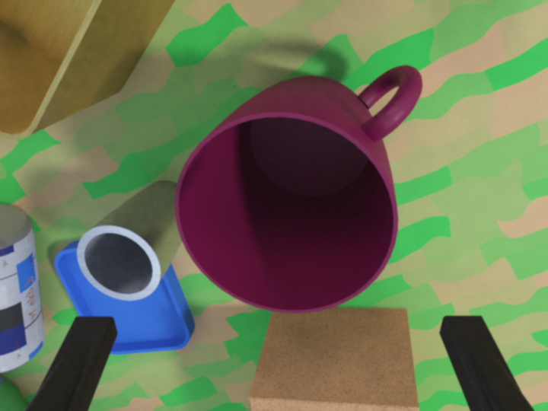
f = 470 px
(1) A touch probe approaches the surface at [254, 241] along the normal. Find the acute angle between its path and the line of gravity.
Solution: about 88 degrees
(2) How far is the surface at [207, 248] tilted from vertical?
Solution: about 0 degrees
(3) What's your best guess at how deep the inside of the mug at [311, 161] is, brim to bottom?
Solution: about 11 centimeters
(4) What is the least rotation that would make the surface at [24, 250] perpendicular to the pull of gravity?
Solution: about 89 degrees
